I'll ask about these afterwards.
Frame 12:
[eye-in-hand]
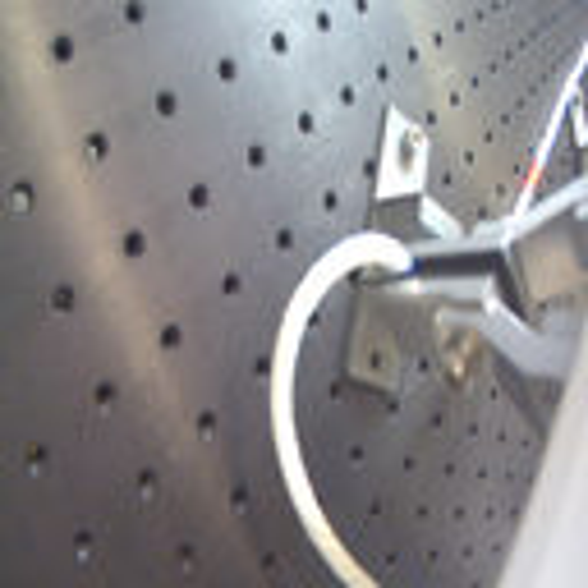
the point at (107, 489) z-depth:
13.2 cm
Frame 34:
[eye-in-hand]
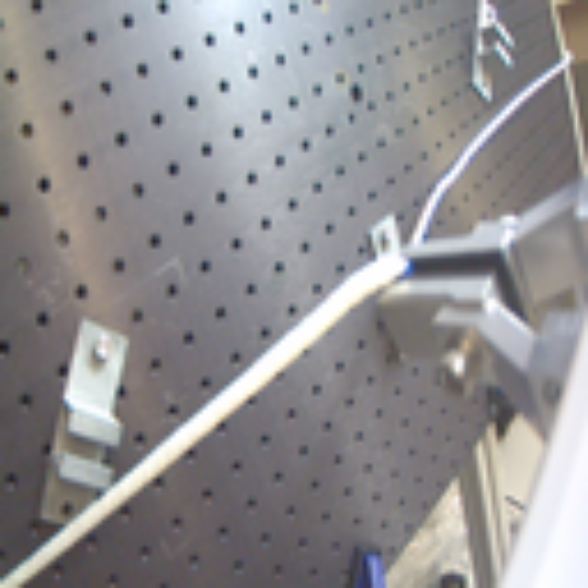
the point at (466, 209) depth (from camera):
45.6 cm
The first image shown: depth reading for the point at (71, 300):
13.0 cm
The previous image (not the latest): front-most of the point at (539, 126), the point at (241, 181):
the point at (241, 181)
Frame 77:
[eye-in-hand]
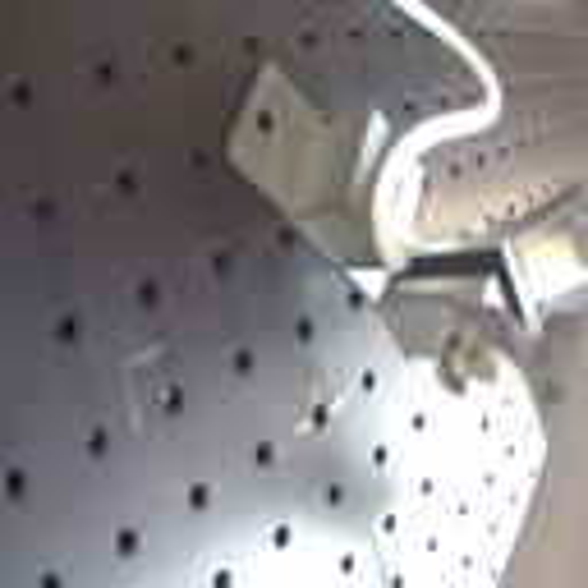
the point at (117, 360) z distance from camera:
12.6 cm
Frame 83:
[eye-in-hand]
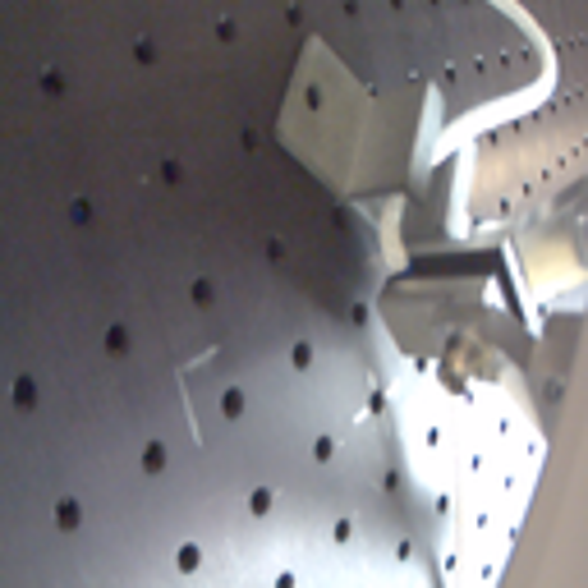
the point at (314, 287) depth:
14.4 cm
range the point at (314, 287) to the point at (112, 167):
6.5 cm
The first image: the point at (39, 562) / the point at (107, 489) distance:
2.7 cm
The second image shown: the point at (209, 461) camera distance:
29.7 cm
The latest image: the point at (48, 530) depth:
10.0 cm
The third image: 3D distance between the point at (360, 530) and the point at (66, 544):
11.1 cm
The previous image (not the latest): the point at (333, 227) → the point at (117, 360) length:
7.3 cm
